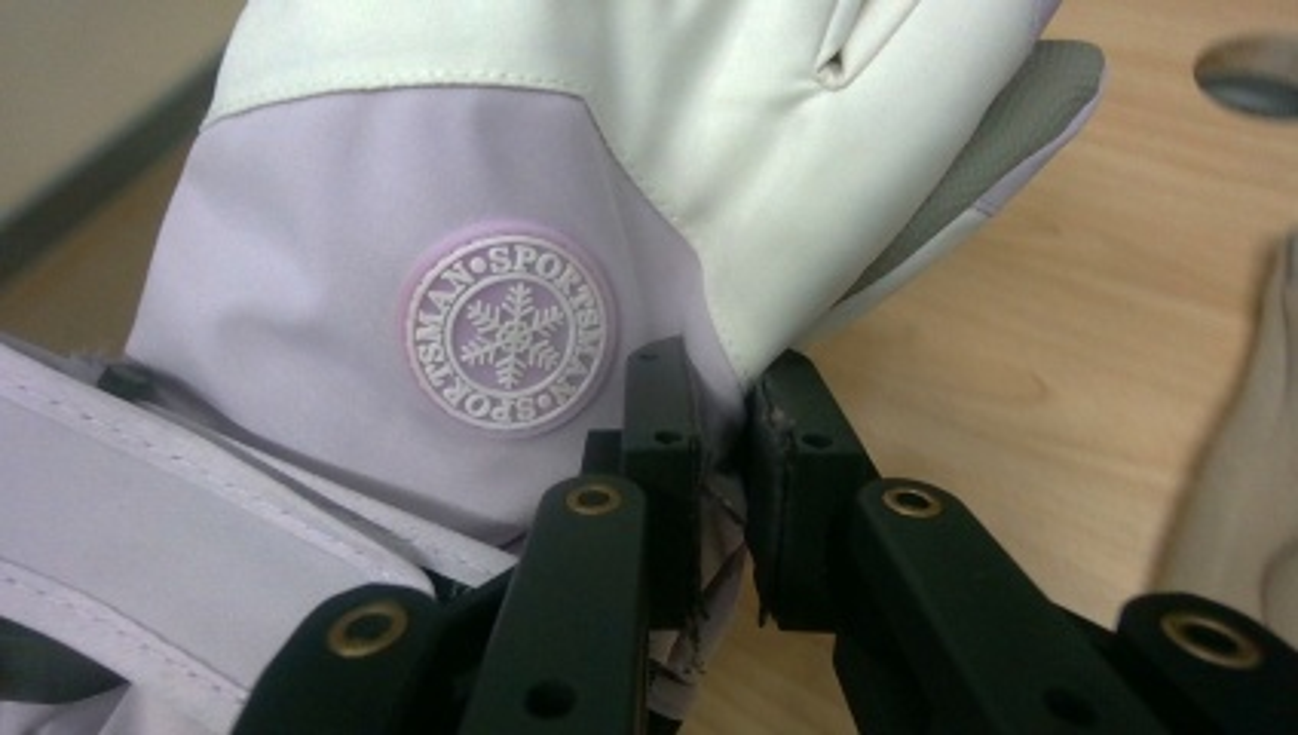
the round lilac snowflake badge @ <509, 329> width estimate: 1.1 in
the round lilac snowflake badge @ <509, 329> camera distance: 3.5 in
